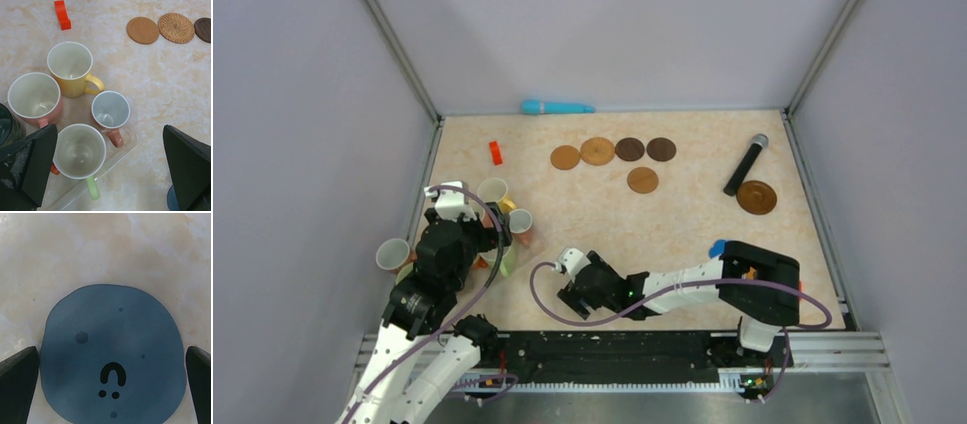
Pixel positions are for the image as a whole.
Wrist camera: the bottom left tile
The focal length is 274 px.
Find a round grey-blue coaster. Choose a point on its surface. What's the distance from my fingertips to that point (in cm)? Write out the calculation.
Where the fingertips would meet: at (112, 353), depth ≈ 14.9 cm
Round grey-blue coaster: at (117, 320), depth ≈ 14.7 cm
Ahead = object depth - fingertip depth = 14.7 - 14.9 = -0.2 cm
Right of the fingertips ≈ 0.3 cm
Down from the fingertips ≈ -1.8 cm
Distance = √(ahead² + right² + down²) = √((-0.2)² + 0.3² + (-1.8)²) = 1.8 cm
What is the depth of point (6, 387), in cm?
10.4
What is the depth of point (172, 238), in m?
0.16
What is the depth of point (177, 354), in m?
0.15
